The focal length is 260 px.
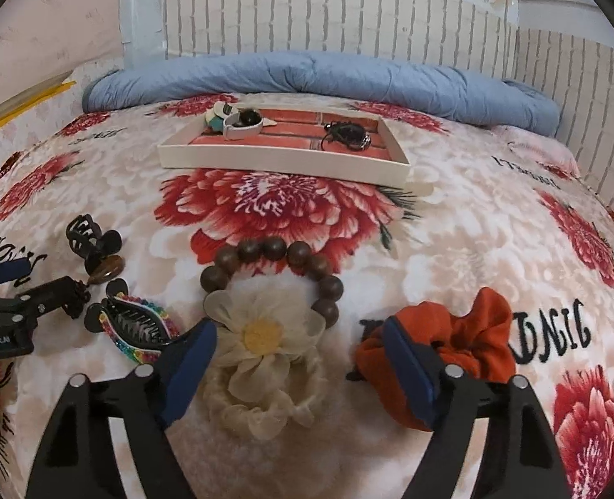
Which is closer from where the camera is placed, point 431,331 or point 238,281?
point 431,331

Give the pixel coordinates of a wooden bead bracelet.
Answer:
(272,263)

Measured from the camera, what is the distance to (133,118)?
56.4 cm

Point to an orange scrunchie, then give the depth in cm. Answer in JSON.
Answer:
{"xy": [464, 342], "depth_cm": 12.4}

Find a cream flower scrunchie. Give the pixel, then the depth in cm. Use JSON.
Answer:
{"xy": [263, 351], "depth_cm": 11.7}

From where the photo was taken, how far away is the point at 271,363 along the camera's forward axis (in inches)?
4.41

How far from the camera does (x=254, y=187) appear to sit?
10.61 inches

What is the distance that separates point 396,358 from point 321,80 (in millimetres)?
809

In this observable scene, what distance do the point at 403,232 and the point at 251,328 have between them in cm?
17.7

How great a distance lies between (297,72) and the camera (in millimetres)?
665

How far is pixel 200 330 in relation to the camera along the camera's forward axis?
0.308ft

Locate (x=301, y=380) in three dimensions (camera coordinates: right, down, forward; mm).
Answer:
(-3, 68, 122)

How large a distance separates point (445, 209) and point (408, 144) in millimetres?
207

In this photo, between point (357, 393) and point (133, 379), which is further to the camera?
point (357, 393)

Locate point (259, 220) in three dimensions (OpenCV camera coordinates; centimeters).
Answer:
(-4.4, -2.7, 23.6)

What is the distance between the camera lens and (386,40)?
0.848 meters

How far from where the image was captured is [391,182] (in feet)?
0.962

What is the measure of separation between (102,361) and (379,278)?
0.212m

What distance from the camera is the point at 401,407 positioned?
9.8 centimetres

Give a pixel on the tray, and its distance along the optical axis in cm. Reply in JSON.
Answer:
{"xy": [280, 159], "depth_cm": 28.8}
